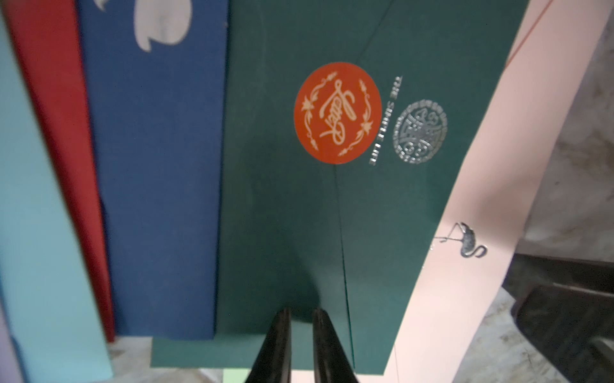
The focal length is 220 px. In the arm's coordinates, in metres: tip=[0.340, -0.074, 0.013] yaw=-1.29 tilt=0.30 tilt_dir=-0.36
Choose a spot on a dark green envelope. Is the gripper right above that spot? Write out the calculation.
Dark green envelope: at (297, 204)
Spot straight below the gripper: (303, 319)
Offset right in the image ≈ -0.002 m
Offset up in the image ≈ 0.050 m
Image right, in the arm's axes = (cos(yaw), sin(yaw)) = (cos(-1.29), sin(-1.29)) = (0.277, -0.961)
Image up, in the arm's axes = (-sin(yaw), cos(yaw)) = (0.961, 0.277)
Move = offset right × image right + offset up × image up = -0.002 × (0.277, -0.961) + 0.050 × (0.961, 0.277) = (0.047, 0.016) m
Target = tip + move = (0.340, -0.074) + (0.047, 0.016) = (0.387, -0.058) m
Distance to move = √(0.047² + 0.016²) = 0.050 m
Lined up (within 0.02 m)? 0.050 ≥ 0.02, so no
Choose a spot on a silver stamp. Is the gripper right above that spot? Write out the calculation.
Silver stamp: at (421, 128)
Spot straight below the gripper: (303, 319)
Offset right in the image ≈ 0.045 m
Offset up in the image ≈ 0.076 m
Image right, in the arm's axes = (cos(yaw), sin(yaw)) = (cos(-1.29), sin(-1.29)) = (0.277, -0.961)
Image up, in the arm's axes = (-sin(yaw), cos(yaw)) = (0.961, 0.277)
Move = offset right × image right + offset up × image up = 0.045 × (0.277, -0.961) + 0.076 × (0.961, 0.277) = (0.086, -0.022) m
Target = tip + move = (0.340, -0.074) + (0.086, -0.022) = (0.426, -0.096) m
Distance to move = √(0.086² + (-0.022)²) = 0.089 m
Lined up (within 0.02 m)? 0.089 ≥ 0.02, so no
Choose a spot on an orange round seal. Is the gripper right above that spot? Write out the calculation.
Orange round seal: at (337, 107)
Spot straight below the gripper: (303, 319)
Offset right in the image ≈ 0.011 m
Offset up in the image ≈ 0.082 m
Image right, in the arm's axes = (cos(yaw), sin(yaw)) = (cos(-1.29), sin(-1.29)) = (0.277, -0.961)
Image up, in the arm's axes = (-sin(yaw), cos(yaw)) = (0.961, 0.277)
Move = offset right × image right + offset up × image up = 0.011 × (0.277, -0.961) + 0.082 × (0.961, 0.277) = (0.082, 0.012) m
Target = tip + move = (0.340, -0.074) + (0.082, 0.012) = (0.422, -0.062) m
Distance to move = √(0.082² + 0.012²) = 0.083 m
Lined up (within 0.02 m)? 0.083 ≥ 0.02, so no
